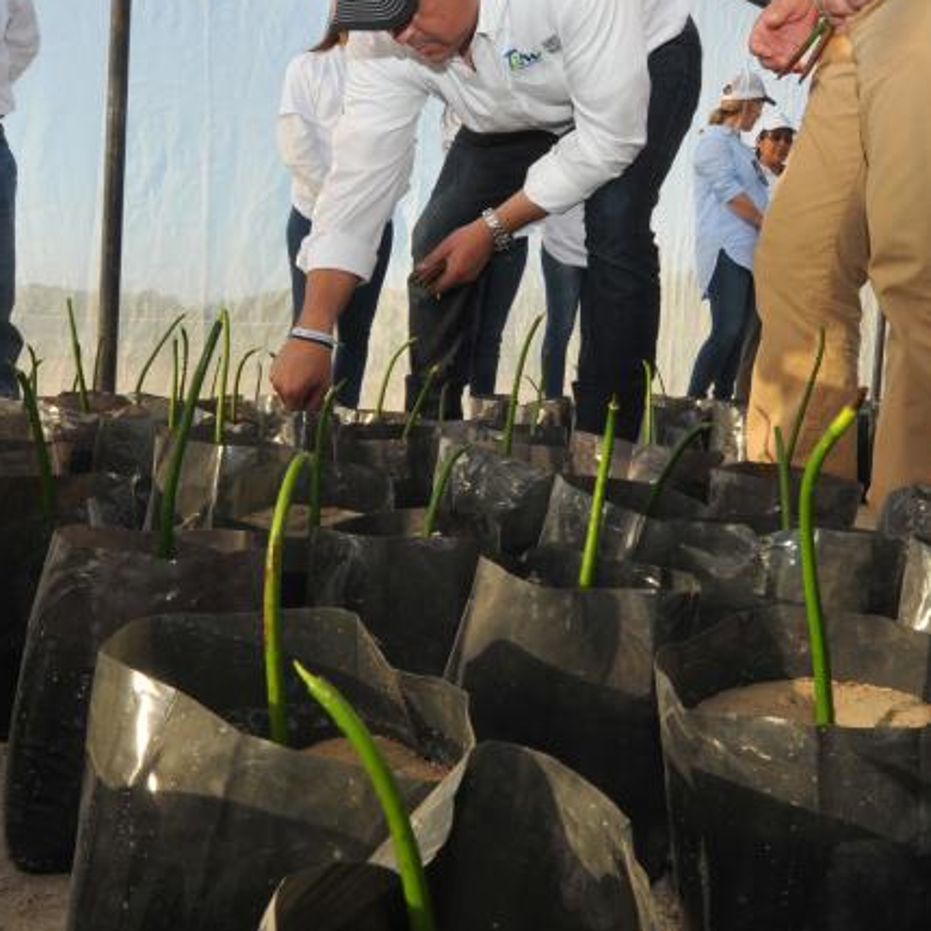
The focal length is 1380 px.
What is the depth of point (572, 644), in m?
0.974
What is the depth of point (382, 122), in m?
2.429
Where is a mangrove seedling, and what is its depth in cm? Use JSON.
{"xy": [813, 568], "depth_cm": 81.5}
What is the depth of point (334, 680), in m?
0.871
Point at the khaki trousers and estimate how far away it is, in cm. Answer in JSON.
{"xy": [923, 154], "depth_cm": 176.2}
